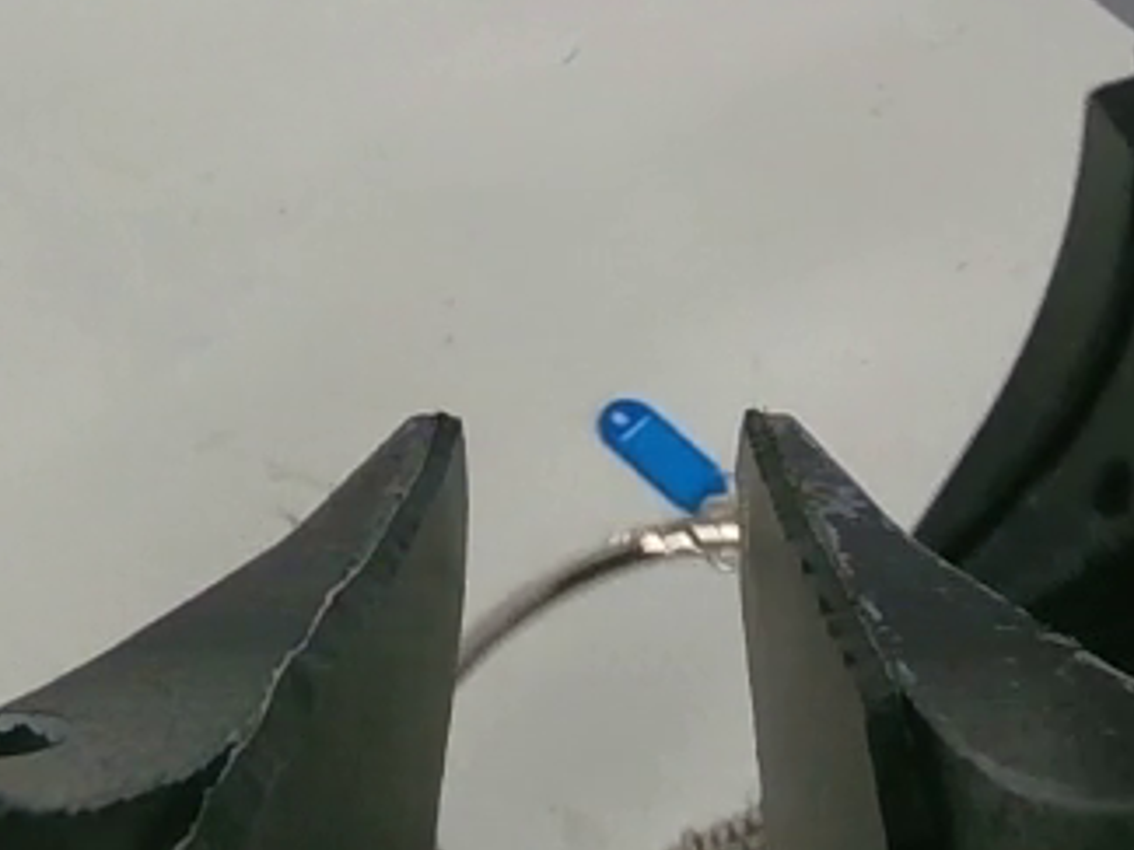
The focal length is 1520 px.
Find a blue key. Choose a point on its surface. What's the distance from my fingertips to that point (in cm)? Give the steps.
Where the fingertips would meet: at (611, 447), depth ≈ 14.9 cm
Blue key: at (645, 438), depth ≈ 48.6 cm
Ahead = object depth − fingertip depth = 48.6 − 14.9 = 33.7 cm
Right of the fingertips ≈ 0.7 cm
Down from the fingertips ≈ 3.9 cm
Total distance = √(ahead² + right² + down²) = √(33.7² + 0.7² + 3.9²) = 33.9 cm
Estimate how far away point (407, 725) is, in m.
0.10
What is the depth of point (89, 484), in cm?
42.3
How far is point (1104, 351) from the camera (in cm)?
21.4
